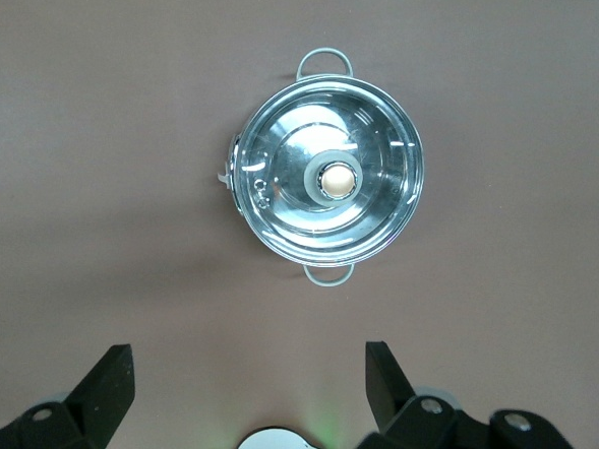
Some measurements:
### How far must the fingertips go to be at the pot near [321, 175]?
30 cm

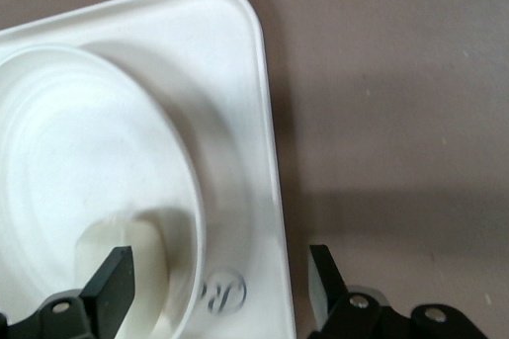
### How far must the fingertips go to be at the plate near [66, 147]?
14 cm

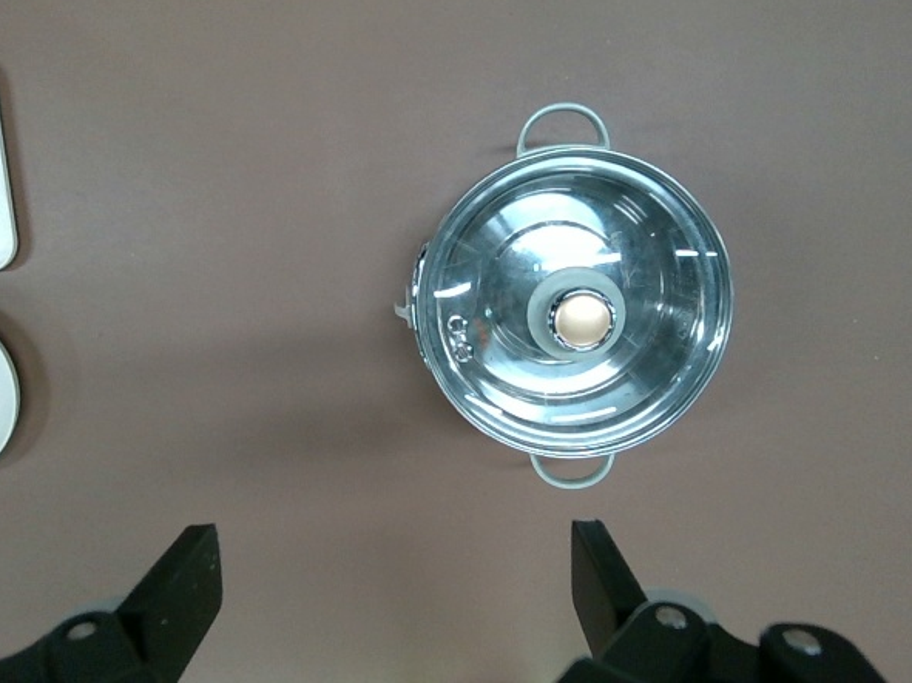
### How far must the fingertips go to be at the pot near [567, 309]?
27 cm

